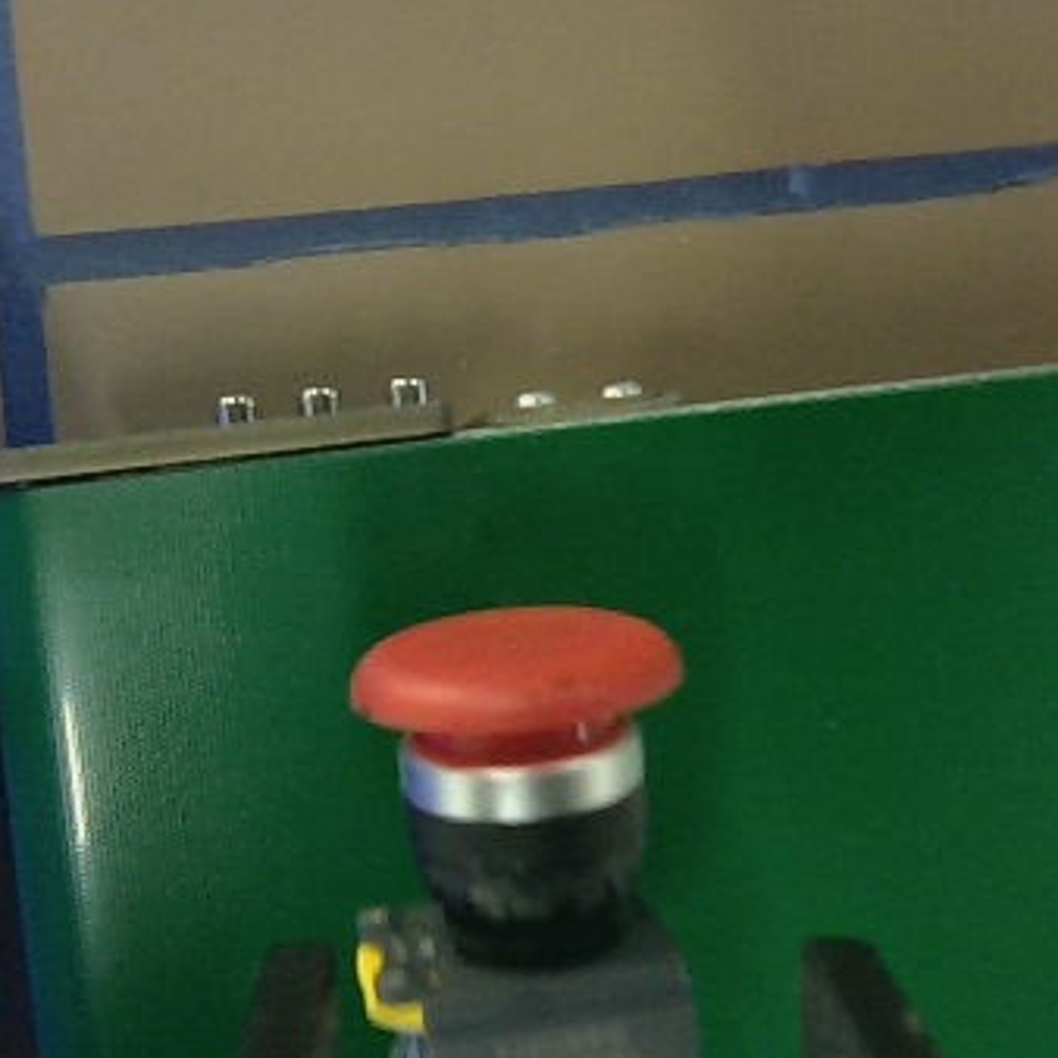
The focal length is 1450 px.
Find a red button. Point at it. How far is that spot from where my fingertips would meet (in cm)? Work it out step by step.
Where the fingertips would meet: at (562, 1022), depth ≈ 16.0 cm
Red button: at (508, 671), depth ≈ 18.1 cm
Forward = object depth − fingertip depth = 18.1 − 16.0 = 2.1 cm
Right of the fingertips ≈ -0.5 cm
Down from the fingertips ≈ -3.6 cm
Total distance = √(forward² + right² + down²) = √(2.1² + (-0.5)² + (-3.6)²) = 4.2 cm
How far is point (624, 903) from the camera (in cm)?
18.3
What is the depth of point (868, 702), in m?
0.233
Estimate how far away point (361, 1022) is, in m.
0.228
